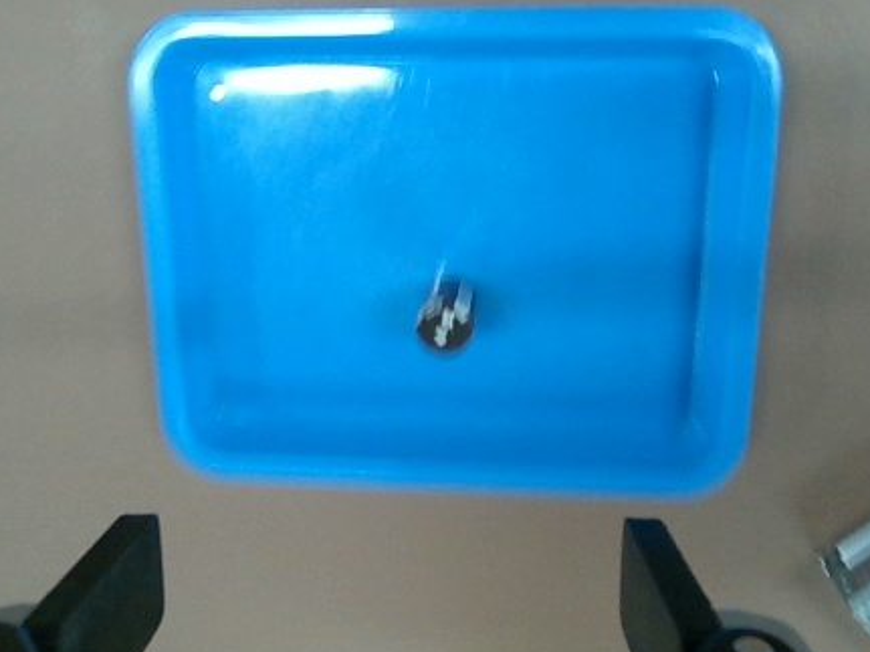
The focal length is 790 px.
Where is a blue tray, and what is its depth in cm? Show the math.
Location: (566, 160)
Edges: (146, 252), (764, 252)
Size in the image = 764 - 146 = 618 px
Real size ≈ 33.2 cm
Depth = focal length × real size / size in the image = 790 × 33.2 / 618 = 42.4 cm
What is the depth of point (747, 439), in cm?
45.9
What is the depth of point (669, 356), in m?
0.449
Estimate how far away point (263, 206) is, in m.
0.444
